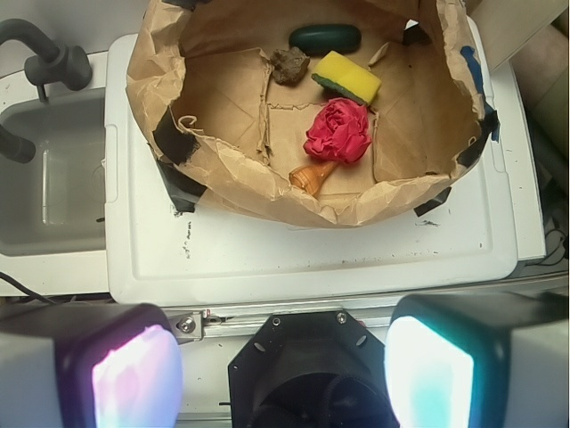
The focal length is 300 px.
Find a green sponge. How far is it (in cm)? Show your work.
Pixel: (346, 77)
Opposite edges: (318, 64), (377, 93)
Size in pixels = √((377 − 318)² + (93 − 64)²) = 66 px
Physical size ≈ 6.0 cm
Depth = focal length × physical size ÷ size in pixels = 300 × 6.0 ÷ 66 = 27.3 cm
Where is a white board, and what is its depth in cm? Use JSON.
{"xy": [295, 258], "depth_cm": 28.7}
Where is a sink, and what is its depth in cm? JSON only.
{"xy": [49, 178], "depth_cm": 38.1}
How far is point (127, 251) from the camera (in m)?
0.295
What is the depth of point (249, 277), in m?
0.287
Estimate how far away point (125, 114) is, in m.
0.308
